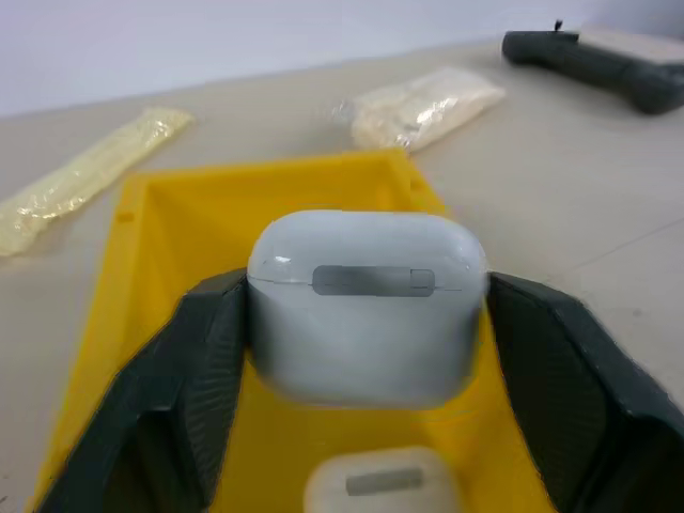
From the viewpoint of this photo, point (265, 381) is 4 inches away.
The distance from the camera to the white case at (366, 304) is 3 inches.
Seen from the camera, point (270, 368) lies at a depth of 4 inches.
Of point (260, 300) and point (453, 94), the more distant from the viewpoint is point (453, 94).
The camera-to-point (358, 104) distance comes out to 15 inches.
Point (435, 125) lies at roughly 14 inches from the camera.
